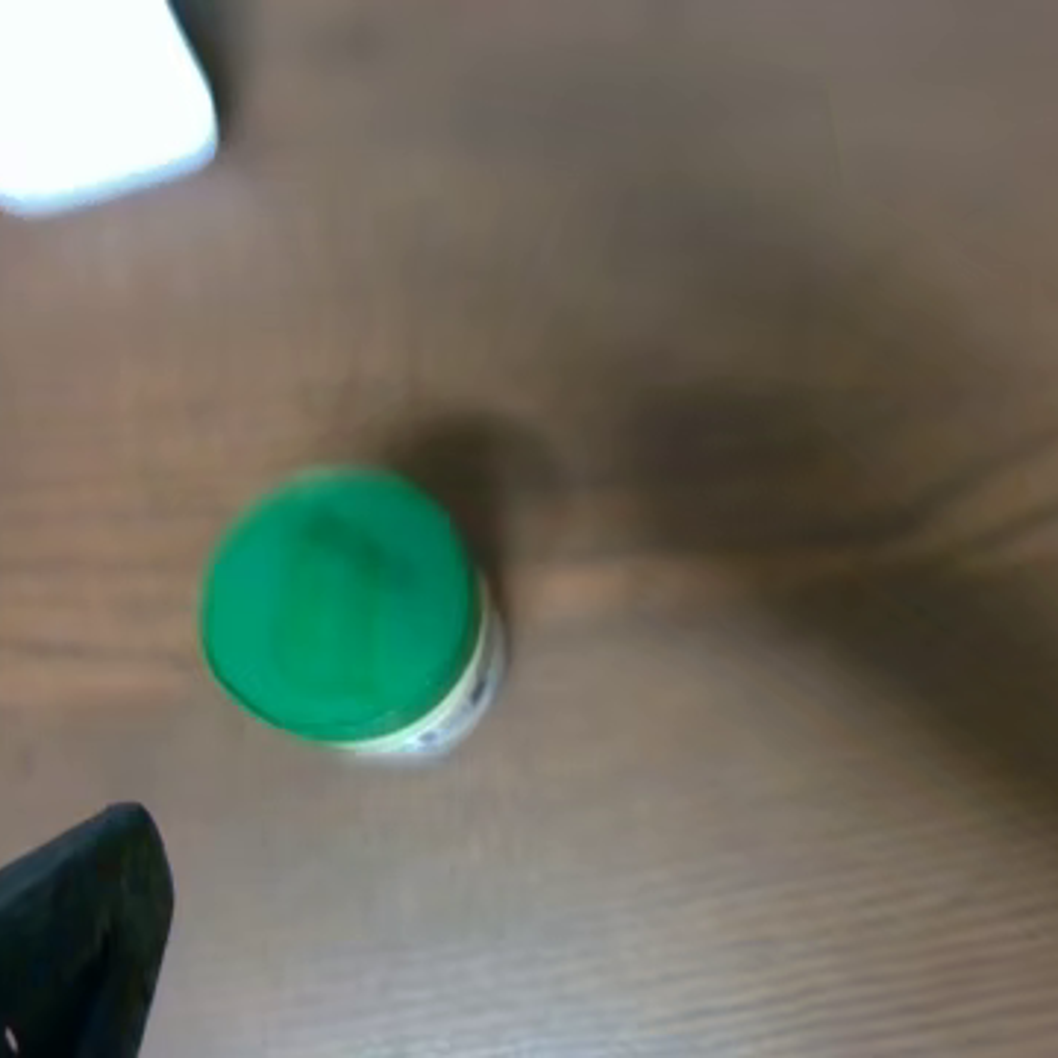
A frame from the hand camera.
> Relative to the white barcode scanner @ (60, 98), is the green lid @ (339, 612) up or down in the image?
down
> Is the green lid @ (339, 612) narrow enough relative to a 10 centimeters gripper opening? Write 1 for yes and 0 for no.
1
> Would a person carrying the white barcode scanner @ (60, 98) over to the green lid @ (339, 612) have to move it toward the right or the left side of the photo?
right
